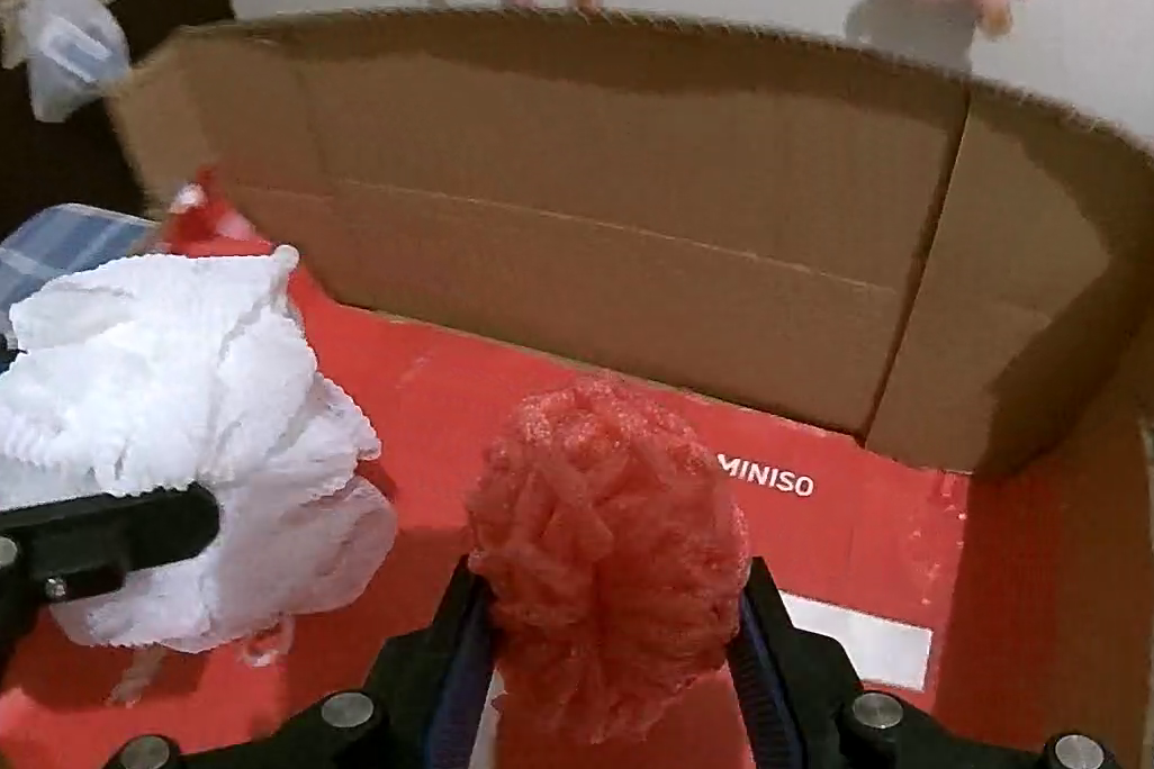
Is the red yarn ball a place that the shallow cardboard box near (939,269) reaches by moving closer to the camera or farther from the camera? Closer
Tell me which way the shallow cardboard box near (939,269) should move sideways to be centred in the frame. Left
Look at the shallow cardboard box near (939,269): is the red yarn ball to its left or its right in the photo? Left
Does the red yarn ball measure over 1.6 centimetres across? Yes
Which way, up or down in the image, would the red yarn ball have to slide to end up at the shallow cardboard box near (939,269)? Up
